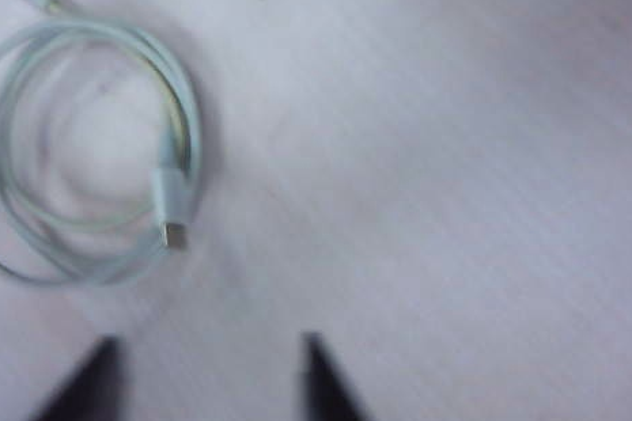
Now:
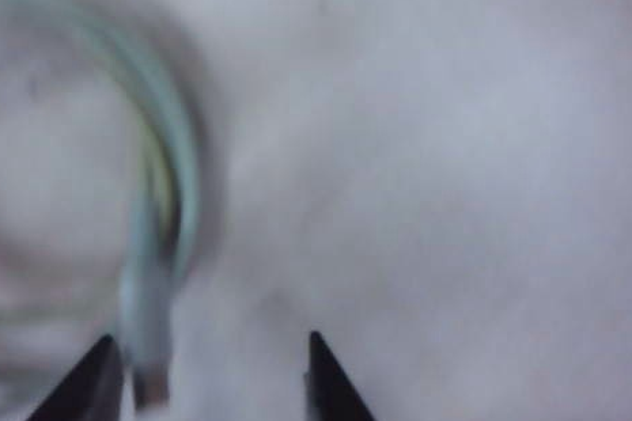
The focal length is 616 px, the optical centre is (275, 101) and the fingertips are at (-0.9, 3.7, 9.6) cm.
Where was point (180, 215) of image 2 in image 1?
[190, 141]
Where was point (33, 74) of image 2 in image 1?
[101, 79]
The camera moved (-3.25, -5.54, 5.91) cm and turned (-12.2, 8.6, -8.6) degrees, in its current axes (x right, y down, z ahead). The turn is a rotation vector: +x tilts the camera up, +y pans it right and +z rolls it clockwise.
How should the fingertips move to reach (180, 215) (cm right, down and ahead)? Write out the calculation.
Match in image 1: (190, 141)
Lens distortion: small
Corrected for the turn = (190, 141) rotated by (12.2, -8.6, 8.6) degrees = (96, -13)
Disparity in y = -13 - 215 = -228 px
Pixels from centre = -13 - 101 = -114 px
Depth = (focal length · move down - pixels from centre · move ahead) / disparity = (616 · (-5.54) - (-114) · 5.91) / (-228) = (-3412.64 - (-673.74)) / (-228) = -2738.9 / (-228) = 12.0 cm
Right of the camera = (x - centre x) · depth / focal length = (180 - 275) · 12.0 / 616 = -1.9 cm
Down from the camera = (y - centre y) · depth / focal length = (215 - 101) · 12.0 / 616 = 2.2 cm
Offset = (right, down, depth) - fingertips = (-1.9, 2.2, 12.0) - (-0.9, 3.7, 9.6) = (-1.0, -1.5, 2.4) cm
Would closing now pinch that exact spot? no
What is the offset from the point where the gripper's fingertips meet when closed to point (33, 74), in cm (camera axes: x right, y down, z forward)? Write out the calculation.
Match in image 1: (101, 79)
Lens distortion: small
Corrected for the turn = (101, 79) rotated by (12.2, -8.6, 8.6) degrees = (4, -96)
Disparity in y = -96 - 74 = -170 px
Pixels from centre = -96 - 101 = -197 px
Depth = (focal length · move down - pixels from centre · move ahead) / disparity = (616 · (-5.54) - (-197) · 5.91) / (-170) = (-3412.64 - (-1164.27)) / (-170) = -2248.37 / (-170) = 13.2 cm
Right of the camera = (x - centre x) · depth / focal length = (33 - 275) · 13.2 / 616 = -5.2 cm
Down from the camera = (y - centre y) · depth / focal length = (74 - 101) · 13.2 / 616 = -0.6 cm
Offset = (right, down, depth) - fingertips = (-5.2, -0.6, 13.2) - (-0.9, 3.7, 9.6) = (-4.3, -4.3, 3.6) cm
Would closing now pinch that exact spot? no
